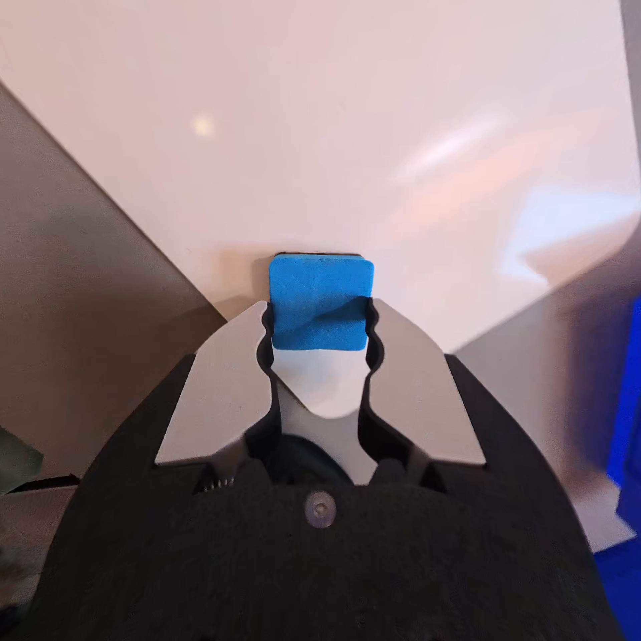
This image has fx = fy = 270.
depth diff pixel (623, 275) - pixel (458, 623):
5 in
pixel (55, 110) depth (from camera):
4 in
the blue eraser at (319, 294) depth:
5 in
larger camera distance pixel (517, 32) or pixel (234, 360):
pixel (517, 32)
